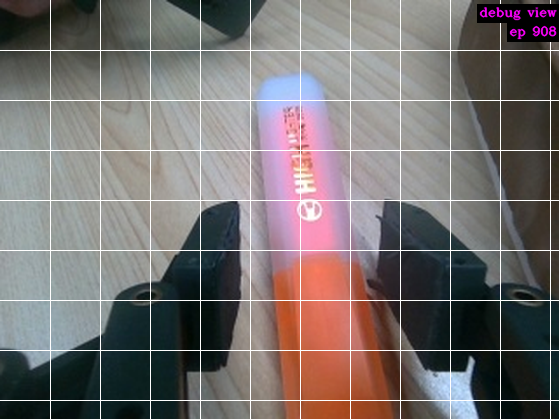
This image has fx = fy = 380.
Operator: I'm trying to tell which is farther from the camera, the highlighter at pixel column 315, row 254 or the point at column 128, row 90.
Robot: the point at column 128, row 90
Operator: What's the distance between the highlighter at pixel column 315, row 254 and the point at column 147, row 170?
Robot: about 7.7 centimetres
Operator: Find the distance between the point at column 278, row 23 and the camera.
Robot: about 18.9 centimetres
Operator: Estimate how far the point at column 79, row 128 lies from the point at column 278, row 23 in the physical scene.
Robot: about 10.7 centimetres
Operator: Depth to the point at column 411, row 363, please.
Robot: about 9.7 centimetres
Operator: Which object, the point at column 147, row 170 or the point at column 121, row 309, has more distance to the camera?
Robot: the point at column 147, row 170
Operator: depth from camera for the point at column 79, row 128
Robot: about 16.0 centimetres
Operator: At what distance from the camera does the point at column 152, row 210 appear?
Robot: about 13.2 centimetres
